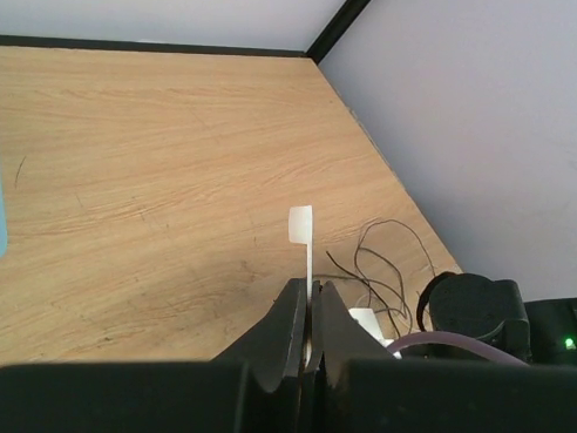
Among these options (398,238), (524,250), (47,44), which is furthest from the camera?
(524,250)

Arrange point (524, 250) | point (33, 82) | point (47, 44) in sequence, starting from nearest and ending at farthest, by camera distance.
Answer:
point (33, 82) < point (47, 44) < point (524, 250)

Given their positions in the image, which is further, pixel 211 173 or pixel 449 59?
pixel 449 59

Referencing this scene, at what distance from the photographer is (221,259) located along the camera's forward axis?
0.554 meters

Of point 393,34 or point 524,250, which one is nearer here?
point 524,250

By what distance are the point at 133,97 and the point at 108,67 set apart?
0.052m

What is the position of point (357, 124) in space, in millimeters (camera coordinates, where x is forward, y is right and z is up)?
(930, 139, 184)

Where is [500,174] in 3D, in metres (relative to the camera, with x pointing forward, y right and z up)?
(0.841, 0.395, 0.079)

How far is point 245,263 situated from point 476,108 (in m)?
0.548

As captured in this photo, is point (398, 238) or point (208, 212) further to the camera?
point (398, 238)

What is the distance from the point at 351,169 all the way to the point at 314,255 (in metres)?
0.237

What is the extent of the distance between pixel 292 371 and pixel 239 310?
0.464 m

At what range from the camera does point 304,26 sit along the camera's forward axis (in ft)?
3.098

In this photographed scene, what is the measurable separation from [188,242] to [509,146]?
0.610m

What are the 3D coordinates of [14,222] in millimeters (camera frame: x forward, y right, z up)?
(439, -257, -6)

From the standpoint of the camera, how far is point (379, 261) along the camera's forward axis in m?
0.726

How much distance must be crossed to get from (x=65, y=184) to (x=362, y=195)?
0.479 m

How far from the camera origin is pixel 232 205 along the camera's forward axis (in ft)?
2.006

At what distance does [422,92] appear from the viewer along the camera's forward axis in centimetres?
90.1

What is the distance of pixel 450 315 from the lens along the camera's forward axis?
339 mm

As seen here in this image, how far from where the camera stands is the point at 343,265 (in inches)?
26.37

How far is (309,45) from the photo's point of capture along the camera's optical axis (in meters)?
1.011

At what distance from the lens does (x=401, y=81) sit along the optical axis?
3.035 ft
